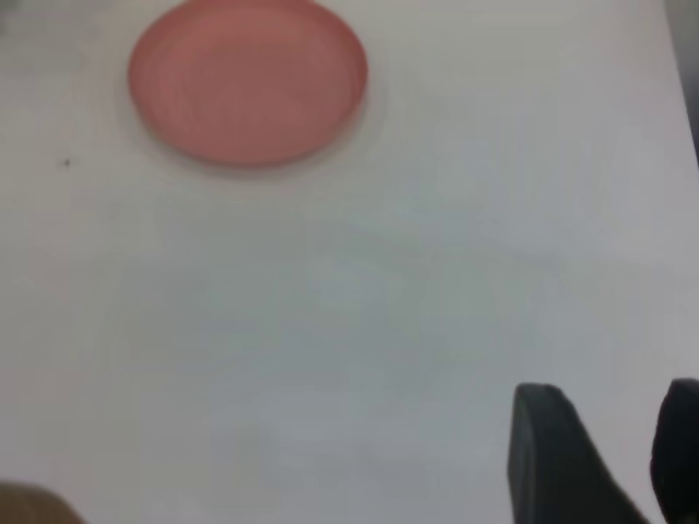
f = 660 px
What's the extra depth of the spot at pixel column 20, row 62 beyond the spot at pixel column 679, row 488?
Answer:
approximately 46.3 cm
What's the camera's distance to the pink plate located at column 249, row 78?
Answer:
approximately 58.2 cm
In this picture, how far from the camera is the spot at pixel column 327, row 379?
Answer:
approximately 44.7 cm
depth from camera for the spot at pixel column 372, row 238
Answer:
approximately 50.7 cm
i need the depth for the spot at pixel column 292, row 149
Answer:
approximately 54.4 cm
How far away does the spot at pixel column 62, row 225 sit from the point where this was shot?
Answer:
approximately 50.2 cm
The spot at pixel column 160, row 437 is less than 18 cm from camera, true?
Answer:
no
